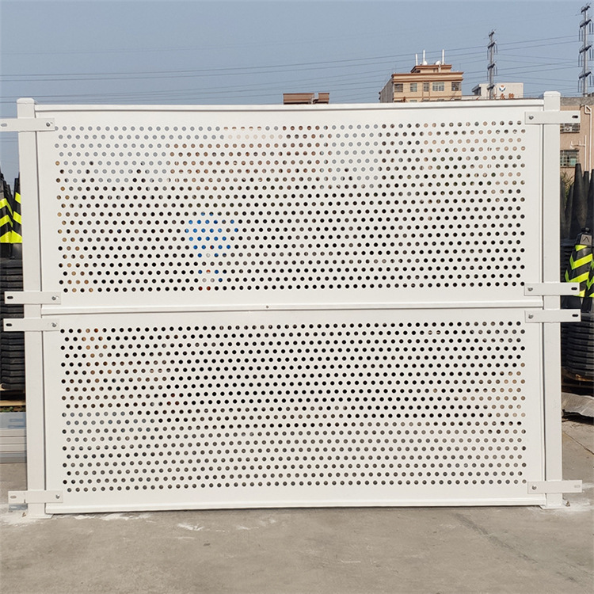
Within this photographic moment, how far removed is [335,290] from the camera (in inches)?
184

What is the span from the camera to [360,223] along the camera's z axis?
15.2ft

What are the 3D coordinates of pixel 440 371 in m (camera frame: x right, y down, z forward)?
(0.94, 0.49, 4.73)

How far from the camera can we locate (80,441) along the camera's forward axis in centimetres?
469

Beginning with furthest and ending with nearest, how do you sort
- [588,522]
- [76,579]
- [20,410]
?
[20,410] > [588,522] > [76,579]

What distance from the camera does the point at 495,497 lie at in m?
4.77

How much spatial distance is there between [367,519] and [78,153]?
2975mm

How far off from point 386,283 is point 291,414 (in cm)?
106

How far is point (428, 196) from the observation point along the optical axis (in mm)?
4660

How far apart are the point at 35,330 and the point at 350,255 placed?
2077 millimetres

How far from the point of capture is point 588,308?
7.68m

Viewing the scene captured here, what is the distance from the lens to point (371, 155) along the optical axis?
4629 millimetres

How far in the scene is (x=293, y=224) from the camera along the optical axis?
464cm

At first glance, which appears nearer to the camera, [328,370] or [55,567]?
[55,567]

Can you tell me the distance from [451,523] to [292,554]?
1.08 metres

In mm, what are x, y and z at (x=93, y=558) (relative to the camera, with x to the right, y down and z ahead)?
(-1147, 1477, 4074)

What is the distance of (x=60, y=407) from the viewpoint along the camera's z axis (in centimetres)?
466

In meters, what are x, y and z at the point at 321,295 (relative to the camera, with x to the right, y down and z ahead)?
(0.16, -0.01, 4.68)

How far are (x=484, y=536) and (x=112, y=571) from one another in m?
2.15

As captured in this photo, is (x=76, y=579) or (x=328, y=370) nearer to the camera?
(x=76, y=579)

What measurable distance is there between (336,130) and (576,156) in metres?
57.5

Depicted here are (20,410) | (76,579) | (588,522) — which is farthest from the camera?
(20,410)
